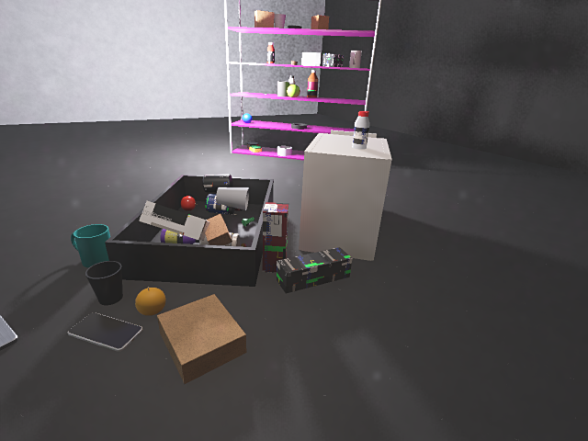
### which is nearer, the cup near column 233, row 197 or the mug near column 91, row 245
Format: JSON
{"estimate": "mug"}

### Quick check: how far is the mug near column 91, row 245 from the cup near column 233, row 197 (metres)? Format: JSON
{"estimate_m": 0.470}

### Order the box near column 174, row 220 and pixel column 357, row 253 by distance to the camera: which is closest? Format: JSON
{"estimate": "box near column 174, row 220"}

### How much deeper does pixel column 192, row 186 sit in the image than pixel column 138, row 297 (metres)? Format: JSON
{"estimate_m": 0.642}

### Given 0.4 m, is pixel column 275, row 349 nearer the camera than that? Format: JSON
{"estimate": false}

